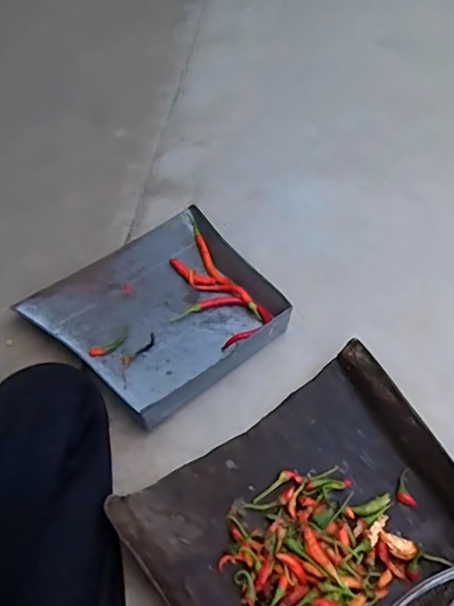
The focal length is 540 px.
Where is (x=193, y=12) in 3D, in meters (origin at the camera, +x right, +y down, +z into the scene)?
(-0.072, -0.623, 1.159)

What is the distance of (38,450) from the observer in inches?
20.51

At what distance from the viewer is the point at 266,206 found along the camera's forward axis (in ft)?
2.887

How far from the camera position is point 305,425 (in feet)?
2.150

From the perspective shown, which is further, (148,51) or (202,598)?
(148,51)

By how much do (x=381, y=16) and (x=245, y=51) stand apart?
33.0 cm

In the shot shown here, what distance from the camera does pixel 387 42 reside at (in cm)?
114.7

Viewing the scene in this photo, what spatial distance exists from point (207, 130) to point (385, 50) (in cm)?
46.2

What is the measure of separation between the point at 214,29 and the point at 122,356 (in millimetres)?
739

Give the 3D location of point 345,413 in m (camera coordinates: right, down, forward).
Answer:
(0.143, 0.133, 0.652)

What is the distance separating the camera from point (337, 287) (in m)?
0.770

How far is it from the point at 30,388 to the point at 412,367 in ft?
1.535

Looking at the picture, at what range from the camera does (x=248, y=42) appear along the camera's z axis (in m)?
1.095

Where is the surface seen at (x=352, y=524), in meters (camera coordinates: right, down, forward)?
(0.135, 0.237, 0.582)

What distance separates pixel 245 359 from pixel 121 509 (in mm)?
241

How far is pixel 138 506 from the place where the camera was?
0.574m

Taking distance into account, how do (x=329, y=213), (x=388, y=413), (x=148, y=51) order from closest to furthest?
(x=388, y=413) < (x=329, y=213) < (x=148, y=51)

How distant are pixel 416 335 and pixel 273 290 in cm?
20.5

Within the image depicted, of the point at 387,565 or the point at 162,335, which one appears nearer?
the point at 387,565

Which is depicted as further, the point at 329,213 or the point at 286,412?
the point at 329,213

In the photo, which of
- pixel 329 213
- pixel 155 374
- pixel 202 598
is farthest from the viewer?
pixel 329 213

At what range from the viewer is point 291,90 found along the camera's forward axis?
3.424ft

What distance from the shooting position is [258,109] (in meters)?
1.009
